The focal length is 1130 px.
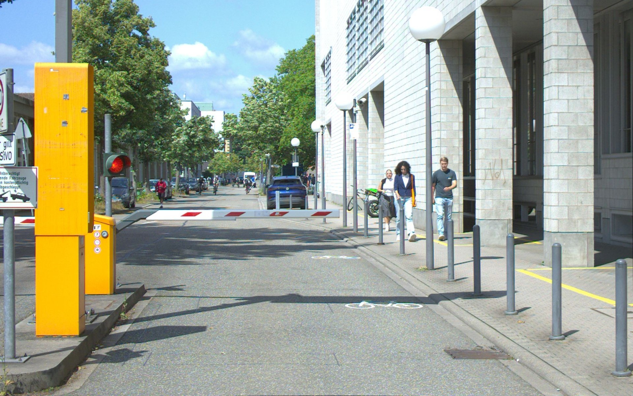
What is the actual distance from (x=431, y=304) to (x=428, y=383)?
509cm

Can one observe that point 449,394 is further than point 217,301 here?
No

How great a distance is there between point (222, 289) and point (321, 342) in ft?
15.5

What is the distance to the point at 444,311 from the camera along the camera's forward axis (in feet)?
42.0

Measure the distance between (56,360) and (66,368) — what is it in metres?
0.36

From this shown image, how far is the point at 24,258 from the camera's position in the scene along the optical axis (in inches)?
799

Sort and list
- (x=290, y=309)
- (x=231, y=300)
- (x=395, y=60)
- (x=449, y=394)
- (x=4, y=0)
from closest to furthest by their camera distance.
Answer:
(x=449, y=394), (x=290, y=309), (x=231, y=300), (x=4, y=0), (x=395, y=60)

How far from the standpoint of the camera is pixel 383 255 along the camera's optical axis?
20.9 metres

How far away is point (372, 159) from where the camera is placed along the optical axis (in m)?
49.3

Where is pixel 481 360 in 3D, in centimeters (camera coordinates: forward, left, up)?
(937, -138, -137)

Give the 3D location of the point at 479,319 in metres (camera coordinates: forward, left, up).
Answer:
(11.76, -1.72, -1.30)

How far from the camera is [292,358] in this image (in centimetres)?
936

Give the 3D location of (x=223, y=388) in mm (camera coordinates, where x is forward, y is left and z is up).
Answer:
(8057, 652, -1374)

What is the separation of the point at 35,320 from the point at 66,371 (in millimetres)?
3673

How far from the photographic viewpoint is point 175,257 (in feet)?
65.2

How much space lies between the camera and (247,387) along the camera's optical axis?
26.6 ft

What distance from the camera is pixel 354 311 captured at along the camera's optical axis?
41.3 ft

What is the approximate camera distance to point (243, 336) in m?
10.6

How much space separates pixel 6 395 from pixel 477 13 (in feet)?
59.1

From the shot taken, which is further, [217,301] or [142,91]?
[142,91]

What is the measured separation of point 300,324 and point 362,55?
1600 inches

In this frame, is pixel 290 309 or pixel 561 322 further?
pixel 290 309

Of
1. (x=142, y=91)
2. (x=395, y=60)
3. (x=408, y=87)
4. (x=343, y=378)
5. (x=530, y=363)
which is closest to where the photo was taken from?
(x=343, y=378)
